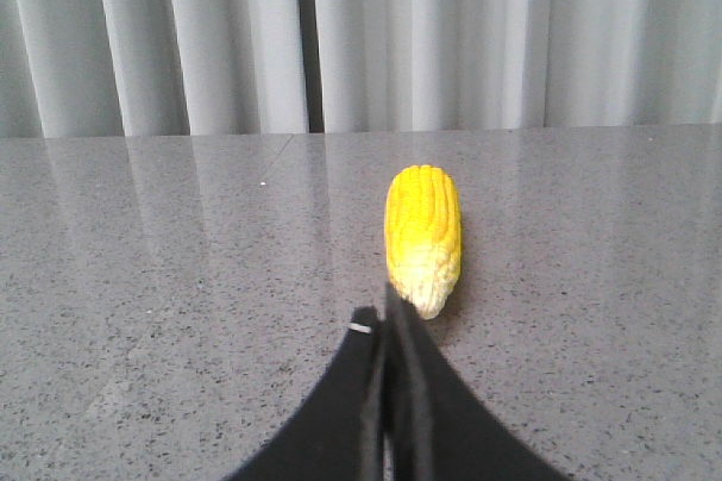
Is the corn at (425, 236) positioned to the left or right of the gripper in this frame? Right, no doubt.
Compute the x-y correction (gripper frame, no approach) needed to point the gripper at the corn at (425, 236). You'd move 2.3 centimetres to the right and 6.9 centimetres down.
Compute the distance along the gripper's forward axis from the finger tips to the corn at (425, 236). Close to 20.1 centimetres.
